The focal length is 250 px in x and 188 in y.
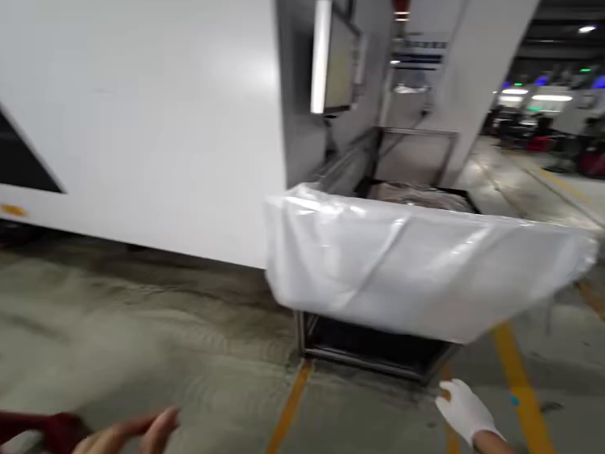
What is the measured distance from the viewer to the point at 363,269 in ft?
2.200

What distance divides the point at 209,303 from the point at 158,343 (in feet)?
1.083

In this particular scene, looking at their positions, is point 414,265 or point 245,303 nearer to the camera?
point 414,265

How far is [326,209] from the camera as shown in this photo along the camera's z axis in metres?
0.594

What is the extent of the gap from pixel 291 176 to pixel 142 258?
1.968 meters

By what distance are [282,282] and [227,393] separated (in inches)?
36.23

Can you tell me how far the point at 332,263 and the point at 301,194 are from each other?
0.262 metres

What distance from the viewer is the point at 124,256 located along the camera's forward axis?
2.189 m

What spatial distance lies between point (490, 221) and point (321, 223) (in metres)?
0.388

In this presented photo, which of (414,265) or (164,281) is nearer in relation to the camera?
(414,265)

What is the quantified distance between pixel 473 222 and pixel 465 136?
159.6 cm

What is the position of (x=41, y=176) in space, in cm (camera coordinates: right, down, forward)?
(-101.4, -27.2, 116.5)

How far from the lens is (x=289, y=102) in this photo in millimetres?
573

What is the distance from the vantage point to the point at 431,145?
173.8cm

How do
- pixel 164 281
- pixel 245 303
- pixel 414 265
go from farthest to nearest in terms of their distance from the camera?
pixel 164 281 → pixel 245 303 → pixel 414 265

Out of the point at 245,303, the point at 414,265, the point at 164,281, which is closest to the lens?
the point at 414,265

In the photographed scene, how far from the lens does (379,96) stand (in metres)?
1.708

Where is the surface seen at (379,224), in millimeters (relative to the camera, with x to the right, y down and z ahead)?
(184, -6, 577)

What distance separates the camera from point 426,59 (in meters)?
1.399

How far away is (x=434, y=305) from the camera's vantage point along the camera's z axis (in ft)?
2.257

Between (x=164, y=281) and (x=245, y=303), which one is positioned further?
(x=164, y=281)

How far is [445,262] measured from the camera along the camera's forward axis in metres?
0.583

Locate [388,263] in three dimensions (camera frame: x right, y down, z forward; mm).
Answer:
(225, 126, 637)
